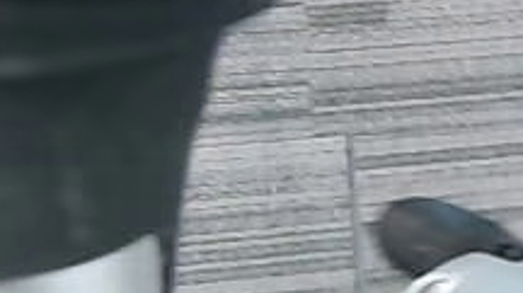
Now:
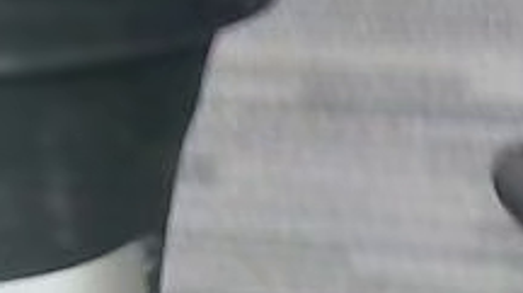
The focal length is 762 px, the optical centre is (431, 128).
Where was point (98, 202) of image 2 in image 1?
on the gripper
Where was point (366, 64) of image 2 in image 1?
out of view
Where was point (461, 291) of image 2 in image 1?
out of view
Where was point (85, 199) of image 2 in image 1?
on the gripper
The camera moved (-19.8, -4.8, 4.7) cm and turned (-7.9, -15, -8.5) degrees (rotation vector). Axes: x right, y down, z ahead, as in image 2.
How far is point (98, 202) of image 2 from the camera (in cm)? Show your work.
Same point in image 1: it moves with the camera, so can't triangulate
Depth by eye: about 6.4 cm
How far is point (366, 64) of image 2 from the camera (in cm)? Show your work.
Same point in image 1: out of view, so can't triangulate
Depth by eye: about 65.5 cm
